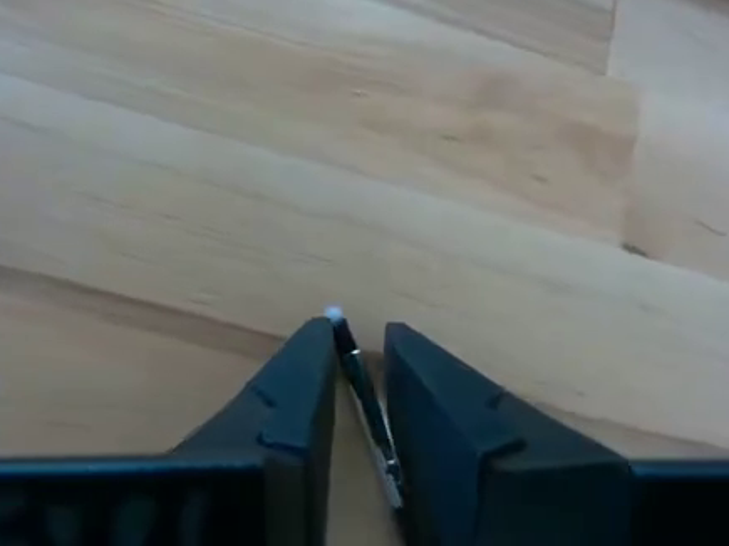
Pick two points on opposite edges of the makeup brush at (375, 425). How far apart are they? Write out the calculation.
True size ≈ 3.5 cm
Endpoints: (333, 307), (403, 504)
Apparent size = √((403 − 333)² + (504 − 307)²) = 209 px
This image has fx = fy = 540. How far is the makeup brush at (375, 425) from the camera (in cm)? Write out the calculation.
Distance from the camera = focal length × true size ÷ apparent size = 540 × 3.5 ÷ 209 = 9.0 cm
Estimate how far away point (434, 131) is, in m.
0.10
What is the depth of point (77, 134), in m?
0.10
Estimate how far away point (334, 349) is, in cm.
9.3
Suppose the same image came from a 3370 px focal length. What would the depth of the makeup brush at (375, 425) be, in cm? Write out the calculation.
Distance from the camera = focal length × true size ÷ apparent size = 3370 × 3.5 ÷ 209 = 56.4 cm
